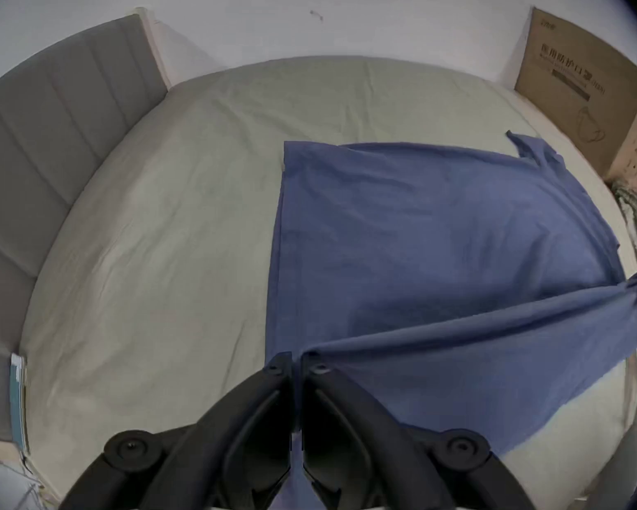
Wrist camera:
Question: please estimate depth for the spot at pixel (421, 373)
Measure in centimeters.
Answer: 14.9 centimeters

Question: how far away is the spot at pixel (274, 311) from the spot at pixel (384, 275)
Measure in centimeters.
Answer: 9.3 centimeters

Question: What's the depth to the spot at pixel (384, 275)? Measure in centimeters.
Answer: 18.7 centimeters

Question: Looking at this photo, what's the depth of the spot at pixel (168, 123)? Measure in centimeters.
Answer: 39.9 centimeters

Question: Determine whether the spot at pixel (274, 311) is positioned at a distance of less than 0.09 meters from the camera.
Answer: no

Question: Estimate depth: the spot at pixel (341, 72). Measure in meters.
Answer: 0.500 meters

